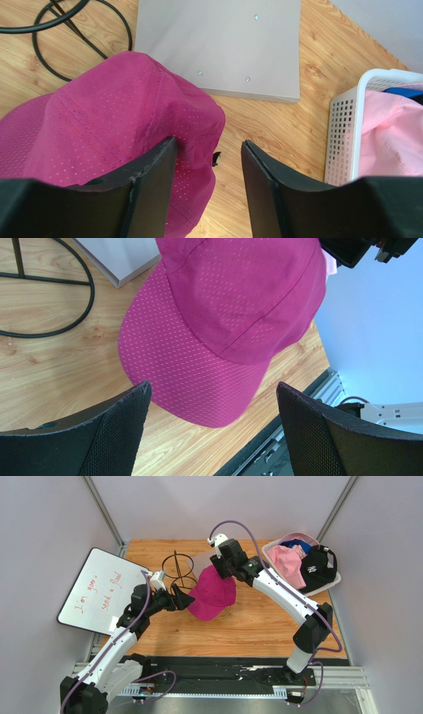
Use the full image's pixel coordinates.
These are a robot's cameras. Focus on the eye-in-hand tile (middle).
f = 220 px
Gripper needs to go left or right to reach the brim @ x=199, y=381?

Left

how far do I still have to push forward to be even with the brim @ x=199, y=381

About 0.037 meters

